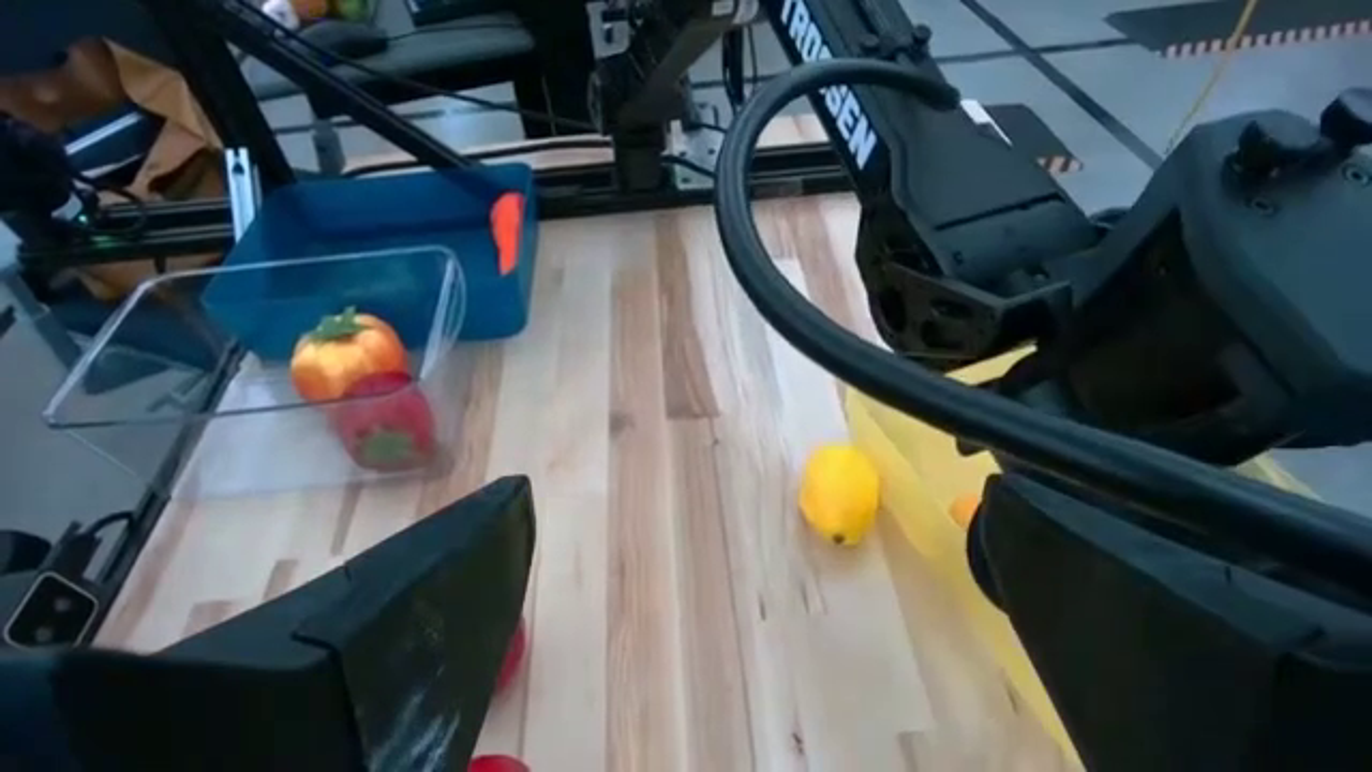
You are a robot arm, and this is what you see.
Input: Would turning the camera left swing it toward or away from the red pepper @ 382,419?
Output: toward
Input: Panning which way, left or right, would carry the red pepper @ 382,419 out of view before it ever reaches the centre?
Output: right
